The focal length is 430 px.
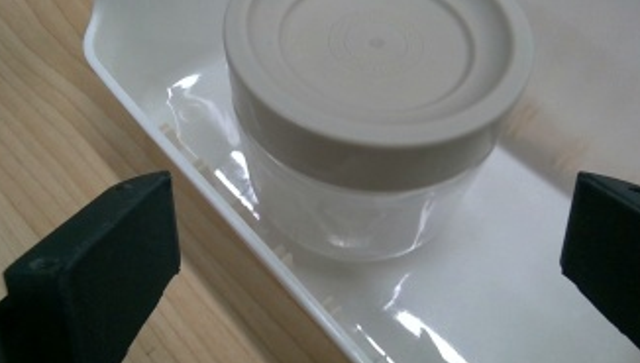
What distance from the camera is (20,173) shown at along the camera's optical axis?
7.46 inches

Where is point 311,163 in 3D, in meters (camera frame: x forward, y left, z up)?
(0.099, 0.002, 0.004)

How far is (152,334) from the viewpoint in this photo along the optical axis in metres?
0.156

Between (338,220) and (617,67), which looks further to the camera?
(617,67)

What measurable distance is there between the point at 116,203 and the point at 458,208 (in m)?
0.141

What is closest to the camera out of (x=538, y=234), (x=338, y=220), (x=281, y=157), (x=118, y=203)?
(x=118, y=203)

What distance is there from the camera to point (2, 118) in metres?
0.204

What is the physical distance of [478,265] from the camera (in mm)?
169

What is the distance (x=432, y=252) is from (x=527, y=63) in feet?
0.300

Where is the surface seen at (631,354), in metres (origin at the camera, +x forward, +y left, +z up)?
(0.153, -0.113, -0.063)

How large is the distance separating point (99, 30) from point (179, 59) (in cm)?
4.6

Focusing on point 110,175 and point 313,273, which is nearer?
point 313,273

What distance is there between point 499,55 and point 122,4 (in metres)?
0.145

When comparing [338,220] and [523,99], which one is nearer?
[338,220]

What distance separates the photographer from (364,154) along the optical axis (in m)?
0.090

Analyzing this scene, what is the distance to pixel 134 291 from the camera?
7.5 centimetres

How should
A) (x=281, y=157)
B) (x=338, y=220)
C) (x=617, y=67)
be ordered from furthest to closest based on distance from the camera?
1. (x=617, y=67)
2. (x=338, y=220)
3. (x=281, y=157)

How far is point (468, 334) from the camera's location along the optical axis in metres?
0.156

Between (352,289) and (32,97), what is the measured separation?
181 millimetres

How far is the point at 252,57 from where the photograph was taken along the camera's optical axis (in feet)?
0.328

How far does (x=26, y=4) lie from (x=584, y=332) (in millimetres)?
323

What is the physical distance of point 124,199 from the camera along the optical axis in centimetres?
7.7

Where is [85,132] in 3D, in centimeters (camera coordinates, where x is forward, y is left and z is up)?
(20.1, 11.0, 2.3)
